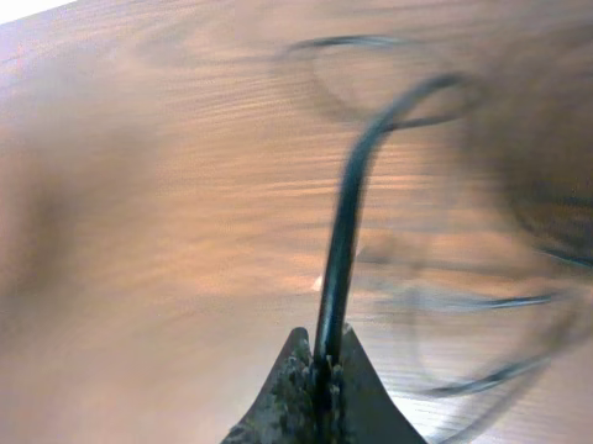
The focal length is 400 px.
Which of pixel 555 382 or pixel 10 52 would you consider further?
pixel 10 52

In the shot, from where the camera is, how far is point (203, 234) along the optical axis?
337mm

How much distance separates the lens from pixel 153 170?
1.227 ft

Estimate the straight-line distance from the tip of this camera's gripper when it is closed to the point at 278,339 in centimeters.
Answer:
20.4

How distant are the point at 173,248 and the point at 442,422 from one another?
24.2 cm

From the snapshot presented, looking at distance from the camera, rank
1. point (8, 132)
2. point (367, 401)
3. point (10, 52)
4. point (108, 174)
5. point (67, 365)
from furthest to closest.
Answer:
1. point (10, 52)
2. point (8, 132)
3. point (108, 174)
4. point (67, 365)
5. point (367, 401)

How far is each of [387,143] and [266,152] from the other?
0.327 feet

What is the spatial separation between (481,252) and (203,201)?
8.72 inches

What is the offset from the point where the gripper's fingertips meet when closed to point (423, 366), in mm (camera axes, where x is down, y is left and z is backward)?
(58, -78, -157)

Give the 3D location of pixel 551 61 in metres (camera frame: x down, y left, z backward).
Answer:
(-0.110, -0.174, -0.264)

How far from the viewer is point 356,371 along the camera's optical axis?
7.1 cm

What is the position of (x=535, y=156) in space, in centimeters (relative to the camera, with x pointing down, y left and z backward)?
(-4.3, -15.6, -25.4)

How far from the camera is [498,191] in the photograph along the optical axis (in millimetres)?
258

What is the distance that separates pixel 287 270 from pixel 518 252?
157 mm

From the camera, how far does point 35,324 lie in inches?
15.18

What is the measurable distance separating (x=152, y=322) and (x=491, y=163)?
0.945 ft

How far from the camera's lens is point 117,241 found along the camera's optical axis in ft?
1.216

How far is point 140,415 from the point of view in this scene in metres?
0.321

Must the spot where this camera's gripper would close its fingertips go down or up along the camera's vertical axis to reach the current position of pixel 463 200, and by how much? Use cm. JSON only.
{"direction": "up", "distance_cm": 4.9}

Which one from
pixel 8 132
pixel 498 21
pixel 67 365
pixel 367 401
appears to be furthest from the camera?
pixel 8 132

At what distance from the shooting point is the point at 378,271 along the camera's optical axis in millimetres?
276

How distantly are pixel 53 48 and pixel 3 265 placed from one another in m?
0.256

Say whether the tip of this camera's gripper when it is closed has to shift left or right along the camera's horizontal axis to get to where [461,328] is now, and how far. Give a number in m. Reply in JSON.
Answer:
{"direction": "right", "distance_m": 0.101}

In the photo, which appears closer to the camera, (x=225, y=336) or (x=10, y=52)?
(x=225, y=336)

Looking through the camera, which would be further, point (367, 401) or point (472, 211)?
point (472, 211)

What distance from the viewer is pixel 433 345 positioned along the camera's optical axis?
0.829 ft

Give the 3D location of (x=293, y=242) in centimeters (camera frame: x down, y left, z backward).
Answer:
(1.5, 0.2, -30.5)
